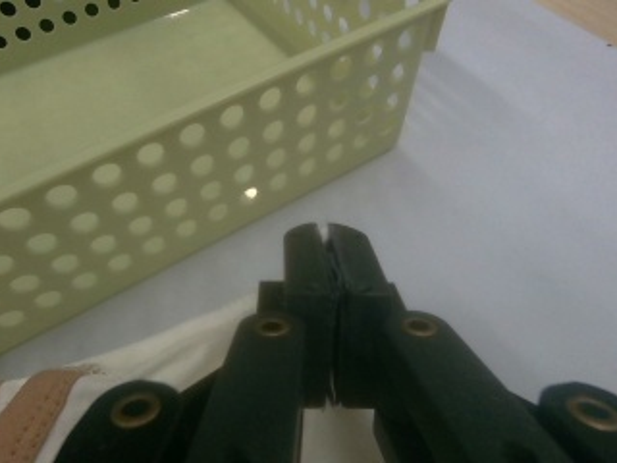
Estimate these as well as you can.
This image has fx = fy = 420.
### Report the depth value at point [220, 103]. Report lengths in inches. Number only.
5.0

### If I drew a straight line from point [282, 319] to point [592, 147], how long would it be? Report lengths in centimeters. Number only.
22.0

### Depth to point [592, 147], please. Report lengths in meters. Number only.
0.222

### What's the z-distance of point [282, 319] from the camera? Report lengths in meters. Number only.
0.074

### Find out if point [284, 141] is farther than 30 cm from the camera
no

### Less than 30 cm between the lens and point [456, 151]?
yes

